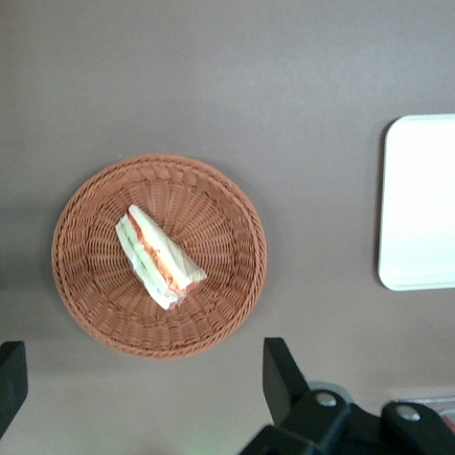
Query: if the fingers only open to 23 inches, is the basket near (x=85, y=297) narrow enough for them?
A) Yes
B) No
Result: A
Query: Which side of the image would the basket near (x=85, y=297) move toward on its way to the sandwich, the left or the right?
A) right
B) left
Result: A
